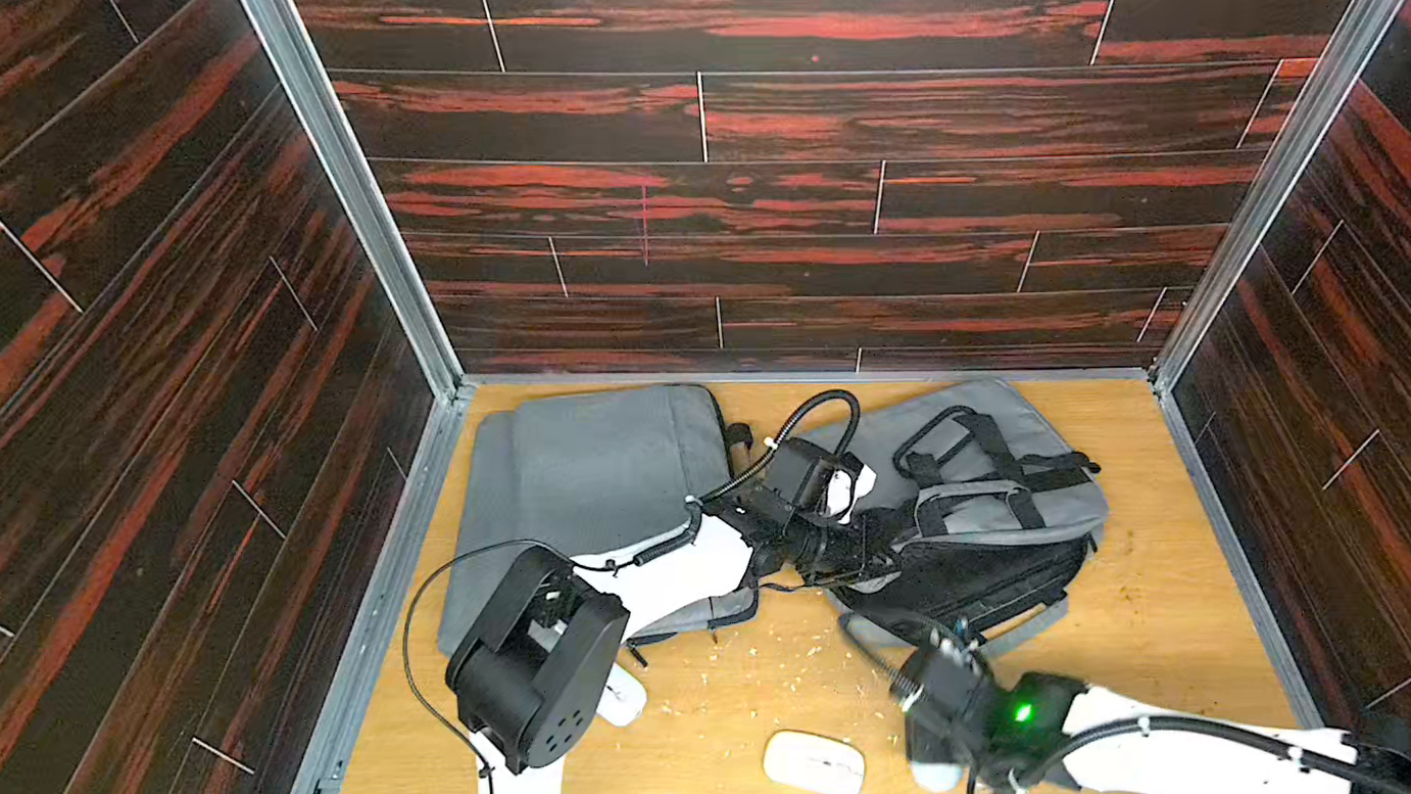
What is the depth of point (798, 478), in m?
0.72
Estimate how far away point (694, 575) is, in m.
0.60
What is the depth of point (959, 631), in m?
0.76
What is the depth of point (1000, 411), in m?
1.10
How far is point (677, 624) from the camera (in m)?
0.90
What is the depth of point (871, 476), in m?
0.86
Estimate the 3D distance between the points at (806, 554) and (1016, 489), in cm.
33.0
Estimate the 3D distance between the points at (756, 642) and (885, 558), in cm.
20.3
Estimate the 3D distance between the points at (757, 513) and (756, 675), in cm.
26.7
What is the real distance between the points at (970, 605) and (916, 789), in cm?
23.3
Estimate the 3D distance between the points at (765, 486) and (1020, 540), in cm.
35.9
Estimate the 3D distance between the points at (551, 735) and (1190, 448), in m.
1.09
